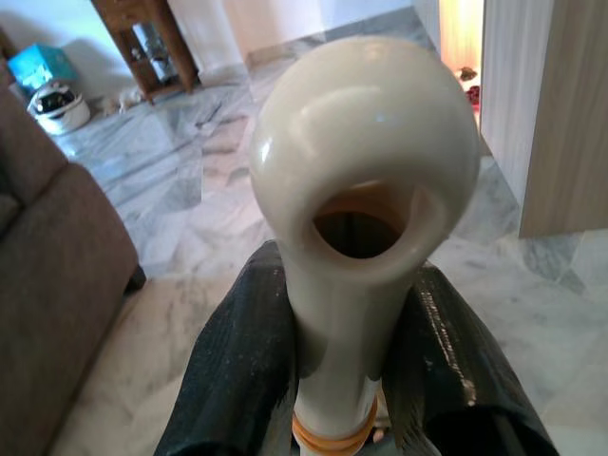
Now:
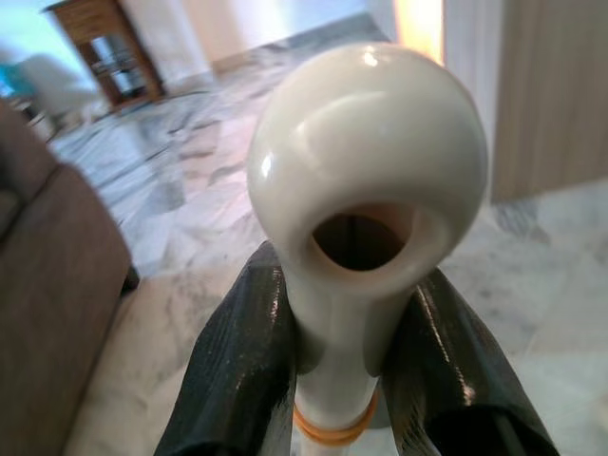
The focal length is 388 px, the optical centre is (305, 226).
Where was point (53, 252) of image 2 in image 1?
[50, 255]
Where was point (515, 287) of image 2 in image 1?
[535, 340]
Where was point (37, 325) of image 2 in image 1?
[26, 330]
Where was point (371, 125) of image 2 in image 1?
moved
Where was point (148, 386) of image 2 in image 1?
[137, 396]
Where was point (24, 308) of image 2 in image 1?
[13, 313]
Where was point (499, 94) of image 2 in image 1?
[538, 121]
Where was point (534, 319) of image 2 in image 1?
[553, 381]
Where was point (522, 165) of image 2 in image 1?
[560, 201]
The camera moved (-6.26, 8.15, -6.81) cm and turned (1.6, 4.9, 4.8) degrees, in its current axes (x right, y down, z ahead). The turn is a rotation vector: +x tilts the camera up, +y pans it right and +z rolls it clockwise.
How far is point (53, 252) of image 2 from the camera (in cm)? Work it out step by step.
Match in image 1: (50, 255)
Lens distortion: small
With the camera's turn undone = (50, 255) rotated by (-1.6, -4.9, -4.8) degrees = (3, 292)
Shift in x = 3 - 53 = -50 px
Pixels from centre = 3 - 305 = -302 px
Depth = (focal length * move right - pixels from centre * move ahead) / shift = (388 * (-6.26) - (-302) * (-6.81)) / (-50) = (-2428.88 - 2056.62) / (-50) = -4485.5 / (-50) = 89.7 cm
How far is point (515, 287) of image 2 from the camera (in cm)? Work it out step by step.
Match in image 1: (535, 340)
Lens distortion: small
With the camera's turn undone = (535, 340) rotated by (-1.6, -4.9, -4.8) degrees = (502, 329)
Shift in y = 329 - 287 = 42 px
Pixels from centre = 329 - 226 = 103 px
Depth = (focal length * move down - pixels from centre * move ahead) / shift = (388 * 8.15 - 103 * (-6.81)) / 42 = (3162.2 - (-701.43)) / 42 = 3863.63 / 42 = 92.0 cm
